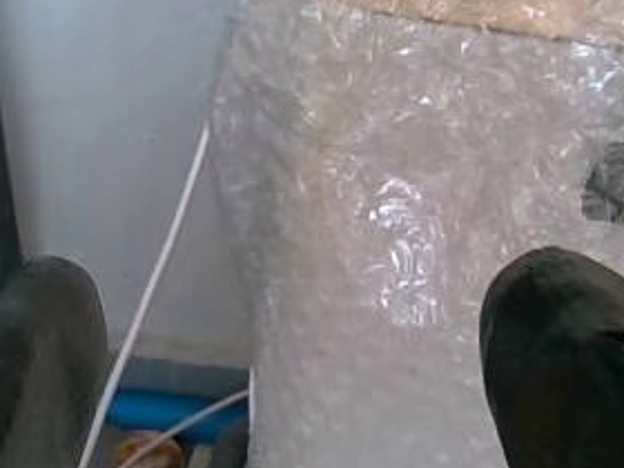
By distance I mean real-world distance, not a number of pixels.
(1) Report the point-to-point distance between the spot at <451, 181> and the spot at <56, 192>.
Solution: 77.5 cm
(2) What's the distance to the spot at <593, 192> from the camera position?
Solution: 18.5 cm
(3) When you look at this photo, can you tell me which of the two, the spot at <451, 181> or the spot at <76, 371>, is positioned farther away from the camera that took it?
Solution: the spot at <451, 181>
(4) The spot at <56, 192> is how far from the camera?
Solution: 91.2 cm
(5) Estimate the true distance between the spot at <121, 161> and the spot at <593, 192>.
Solution: 75.0 cm
(6) I'd like the distance from the camera to the spot at <130, 139>.
Solution: 87.9 cm
(7) Could you estimate how far the spot at <121, 161> is from the camera?
Solution: 89.1 cm
(8) Quick sanity check: the spot at <36, 226> more than 50 cm out from the camera? Return a boolean.
Solution: true
